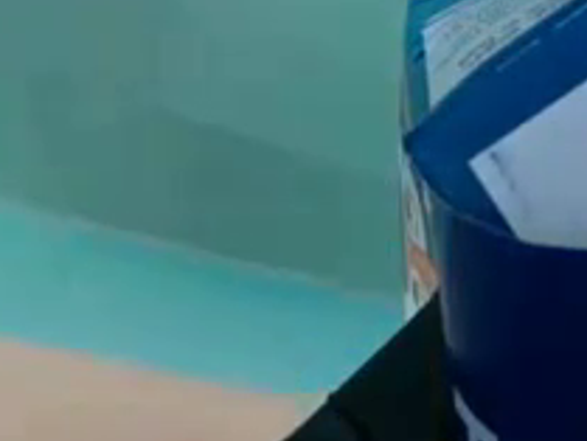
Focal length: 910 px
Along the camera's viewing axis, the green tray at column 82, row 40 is 10.5 inches out.
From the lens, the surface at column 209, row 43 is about 10.5 inches away.
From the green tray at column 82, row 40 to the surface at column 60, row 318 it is 3.2 inches.
